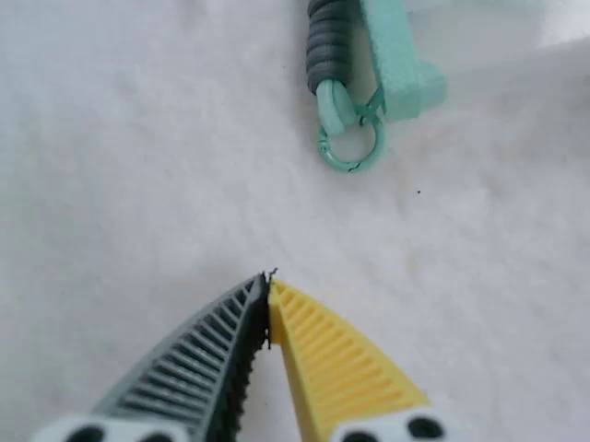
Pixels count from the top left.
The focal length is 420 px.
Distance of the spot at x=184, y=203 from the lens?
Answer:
I'd say 154 mm.
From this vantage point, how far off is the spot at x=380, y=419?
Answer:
It's 79 mm away.
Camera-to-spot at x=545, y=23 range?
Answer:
Looks like 153 mm.
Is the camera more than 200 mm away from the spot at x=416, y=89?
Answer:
No
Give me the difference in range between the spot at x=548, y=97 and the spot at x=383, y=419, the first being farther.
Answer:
70 mm.
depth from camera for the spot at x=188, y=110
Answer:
159 mm from the camera.
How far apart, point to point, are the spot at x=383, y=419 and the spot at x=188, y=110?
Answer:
126 mm
